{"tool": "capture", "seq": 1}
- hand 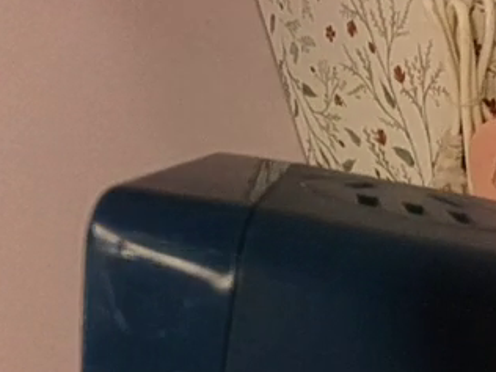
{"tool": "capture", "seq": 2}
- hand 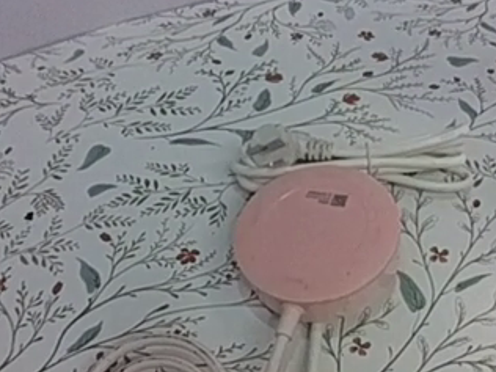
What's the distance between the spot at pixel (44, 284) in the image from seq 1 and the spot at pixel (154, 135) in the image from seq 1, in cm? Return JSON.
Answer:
{"answer_cm": 20.8}
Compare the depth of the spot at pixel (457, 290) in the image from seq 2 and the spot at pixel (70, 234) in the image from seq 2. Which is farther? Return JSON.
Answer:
{"answer": "spot at pixel (70, 234) in the image from seq 2"}
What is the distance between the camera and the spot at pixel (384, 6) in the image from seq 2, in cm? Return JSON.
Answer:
{"answer_cm": 56.0}
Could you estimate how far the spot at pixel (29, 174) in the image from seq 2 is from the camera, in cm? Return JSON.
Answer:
{"answer_cm": 42.0}
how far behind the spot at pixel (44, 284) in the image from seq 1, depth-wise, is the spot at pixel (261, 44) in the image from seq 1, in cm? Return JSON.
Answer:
{"answer_cm": 8.6}
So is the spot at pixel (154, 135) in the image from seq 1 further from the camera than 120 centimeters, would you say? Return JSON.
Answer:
{"answer": false}
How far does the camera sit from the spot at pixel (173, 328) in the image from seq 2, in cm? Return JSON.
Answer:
{"answer_cm": 31.7}
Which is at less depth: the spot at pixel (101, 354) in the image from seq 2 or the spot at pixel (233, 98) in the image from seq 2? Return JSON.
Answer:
{"answer": "spot at pixel (101, 354) in the image from seq 2"}
